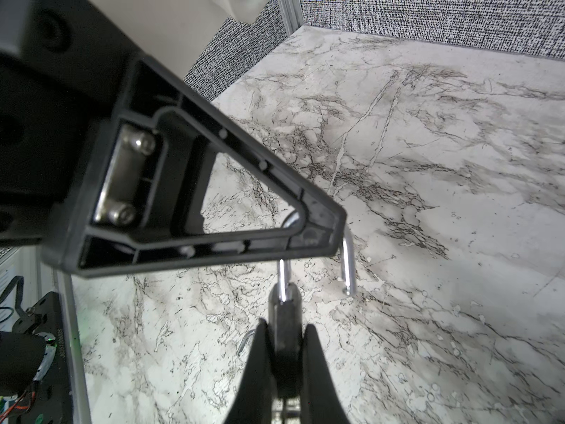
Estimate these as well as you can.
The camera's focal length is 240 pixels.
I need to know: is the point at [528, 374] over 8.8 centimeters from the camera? Yep
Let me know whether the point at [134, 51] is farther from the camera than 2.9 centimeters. Yep
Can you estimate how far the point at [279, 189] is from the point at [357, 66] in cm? They're about 47.1 centimeters apart.
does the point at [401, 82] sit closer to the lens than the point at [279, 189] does Nope
